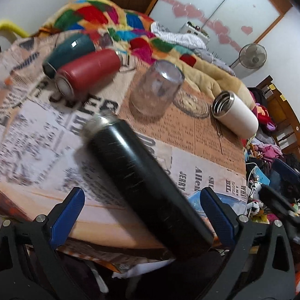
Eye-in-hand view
Kindly provide the distance between the red flask at x=89, y=69 and the black flask at x=142, y=180. Use centimetres. Round it.
17
How far is the black flask at x=142, y=180 from me, looking through this camera, in centimetres? Round it.
14
Identify whichever of the teal cup at x=70, y=52 and the newspaper-print tablecloth at x=200, y=143 lies farther from the camera.
newspaper-print tablecloth
What's the z-distance of the colourful quilt at x=133, y=30 from the camera, in centimetres? Round it.
57
How far back from the lens is the red flask at x=89, y=69, in centimetres? Round it.
17
